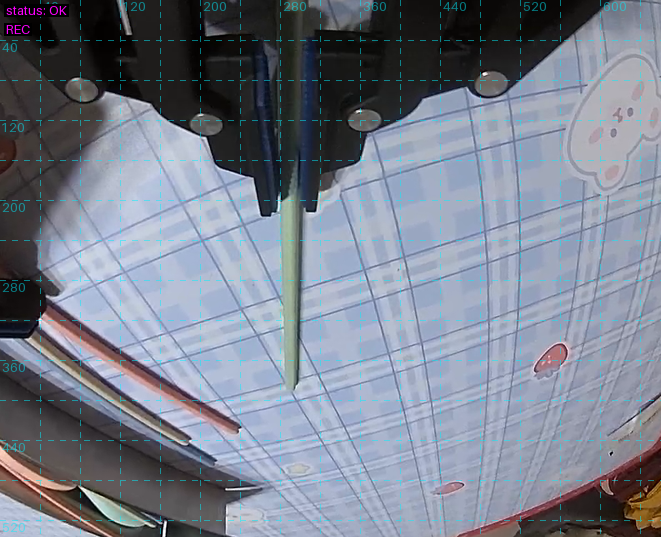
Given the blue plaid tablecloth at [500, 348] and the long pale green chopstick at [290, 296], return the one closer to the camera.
The long pale green chopstick.
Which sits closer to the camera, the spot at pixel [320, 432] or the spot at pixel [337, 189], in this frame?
The spot at pixel [337, 189].
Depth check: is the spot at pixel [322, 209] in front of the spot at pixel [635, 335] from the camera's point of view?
Yep.
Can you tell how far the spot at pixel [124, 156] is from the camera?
About 11.6 cm.
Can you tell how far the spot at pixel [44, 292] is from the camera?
About 13.7 cm.
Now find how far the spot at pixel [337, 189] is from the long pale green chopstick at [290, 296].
About 4.7 cm.
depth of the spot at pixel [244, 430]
About 20.9 cm.
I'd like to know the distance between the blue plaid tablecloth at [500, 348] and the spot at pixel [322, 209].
About 12.4 cm.
